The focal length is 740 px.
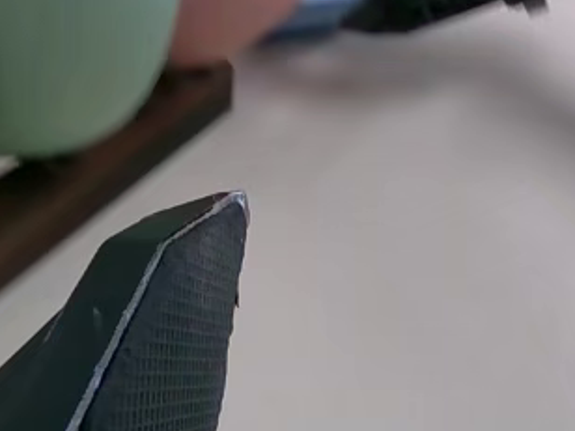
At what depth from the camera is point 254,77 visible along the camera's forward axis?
0.31 m

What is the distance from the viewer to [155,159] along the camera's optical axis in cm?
27.2

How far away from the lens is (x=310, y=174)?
266 mm

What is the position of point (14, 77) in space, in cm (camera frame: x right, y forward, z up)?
(-6.9, 20.0, 3.6)

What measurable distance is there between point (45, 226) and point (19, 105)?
0.132 feet

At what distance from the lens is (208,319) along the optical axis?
8.9 cm

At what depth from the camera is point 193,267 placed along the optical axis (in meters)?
0.08

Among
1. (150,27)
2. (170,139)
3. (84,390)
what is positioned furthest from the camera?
(170,139)

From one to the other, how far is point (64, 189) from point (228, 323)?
0.513 feet

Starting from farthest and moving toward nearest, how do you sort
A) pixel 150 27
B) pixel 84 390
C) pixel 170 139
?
pixel 170 139 → pixel 150 27 → pixel 84 390

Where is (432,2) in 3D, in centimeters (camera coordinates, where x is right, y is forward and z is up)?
(6.6, 33.2, 9.8)

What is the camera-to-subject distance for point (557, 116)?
0.31 meters

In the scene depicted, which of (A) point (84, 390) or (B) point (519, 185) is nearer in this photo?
(A) point (84, 390)

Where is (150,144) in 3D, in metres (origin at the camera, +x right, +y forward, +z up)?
(-0.046, 0.267, 0.025)

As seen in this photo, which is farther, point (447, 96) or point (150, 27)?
point (447, 96)

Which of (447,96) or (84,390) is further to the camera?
(447,96)

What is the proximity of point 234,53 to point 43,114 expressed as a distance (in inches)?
3.99

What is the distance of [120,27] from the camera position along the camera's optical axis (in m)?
0.18

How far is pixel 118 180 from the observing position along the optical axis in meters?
0.26

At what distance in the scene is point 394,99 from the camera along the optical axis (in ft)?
1.02

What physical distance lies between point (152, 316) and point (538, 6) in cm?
30.0

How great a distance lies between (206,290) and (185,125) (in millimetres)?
199

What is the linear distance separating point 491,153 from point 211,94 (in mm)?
112
